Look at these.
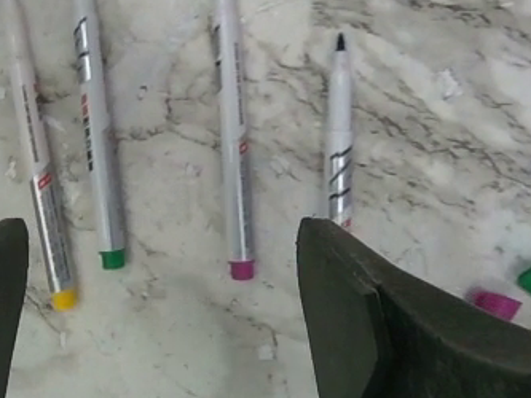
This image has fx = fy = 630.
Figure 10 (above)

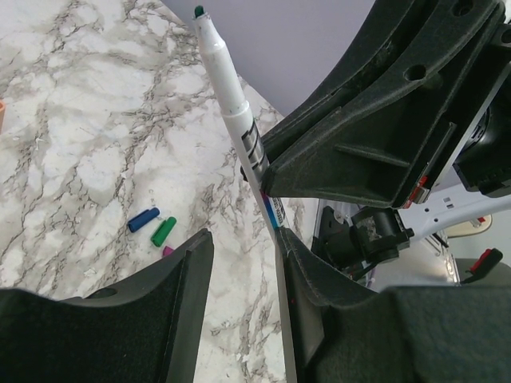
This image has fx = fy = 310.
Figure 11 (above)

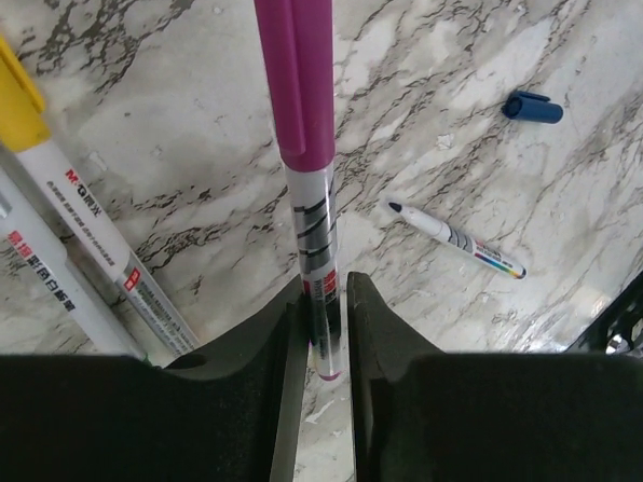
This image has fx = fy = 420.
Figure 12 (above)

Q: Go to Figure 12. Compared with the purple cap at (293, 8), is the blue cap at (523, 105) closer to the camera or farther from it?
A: farther
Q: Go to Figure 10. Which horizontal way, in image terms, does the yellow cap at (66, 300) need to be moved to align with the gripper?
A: right
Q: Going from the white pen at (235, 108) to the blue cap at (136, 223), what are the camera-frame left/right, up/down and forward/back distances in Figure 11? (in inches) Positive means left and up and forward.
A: (5.0, -2.3, 9.7)
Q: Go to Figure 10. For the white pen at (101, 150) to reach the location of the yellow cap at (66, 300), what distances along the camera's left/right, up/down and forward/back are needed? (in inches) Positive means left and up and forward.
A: (0.6, -2.3, 0.2)
